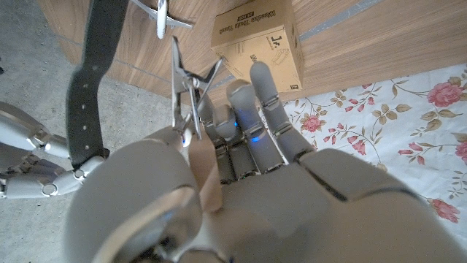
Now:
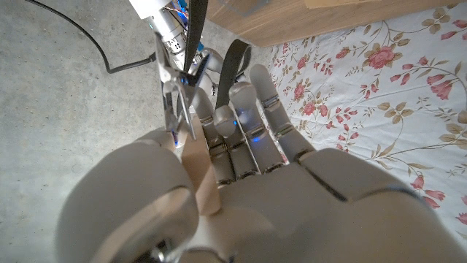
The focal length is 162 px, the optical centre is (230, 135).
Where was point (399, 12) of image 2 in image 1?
[314, 92]
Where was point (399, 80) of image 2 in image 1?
[330, 141]
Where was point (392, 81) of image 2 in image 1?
[325, 141]
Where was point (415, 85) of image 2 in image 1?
[341, 144]
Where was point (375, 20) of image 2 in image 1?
[300, 97]
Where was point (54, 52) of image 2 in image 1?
out of view
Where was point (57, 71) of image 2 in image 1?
out of view
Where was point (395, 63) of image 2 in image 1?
[323, 128]
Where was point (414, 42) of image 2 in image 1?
[330, 112]
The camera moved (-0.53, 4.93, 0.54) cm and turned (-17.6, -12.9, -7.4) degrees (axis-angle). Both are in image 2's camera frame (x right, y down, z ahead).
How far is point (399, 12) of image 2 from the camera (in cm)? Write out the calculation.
Match in image 1: (314, 92)
Lens distortion: small, but non-square pixels can throw off triangulation
Depth ≈ 41.7 cm
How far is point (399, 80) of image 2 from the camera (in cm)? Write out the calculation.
Match in image 1: (330, 141)
Lens distortion: small, but non-square pixels can throw off triangulation
Depth ≈ 41.8 cm
